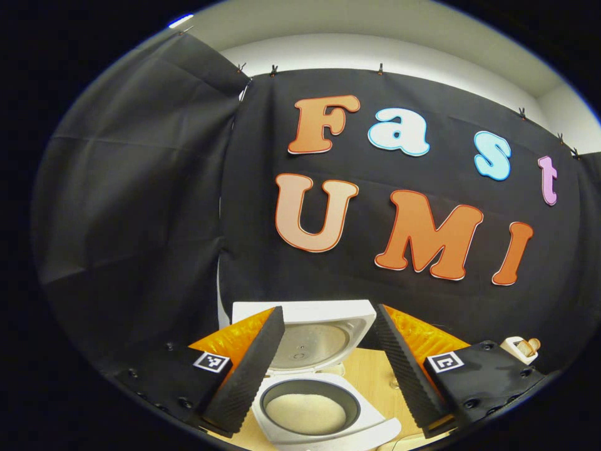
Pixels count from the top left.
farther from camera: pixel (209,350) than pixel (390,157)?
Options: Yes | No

No

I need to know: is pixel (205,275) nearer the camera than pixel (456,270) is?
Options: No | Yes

No

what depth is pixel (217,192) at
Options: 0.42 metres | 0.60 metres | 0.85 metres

0.85 metres

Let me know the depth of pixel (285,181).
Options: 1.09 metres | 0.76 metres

0.76 metres

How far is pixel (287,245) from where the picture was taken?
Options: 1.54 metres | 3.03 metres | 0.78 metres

0.78 metres

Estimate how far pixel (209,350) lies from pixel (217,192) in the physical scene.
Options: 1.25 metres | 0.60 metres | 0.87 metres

0.87 metres

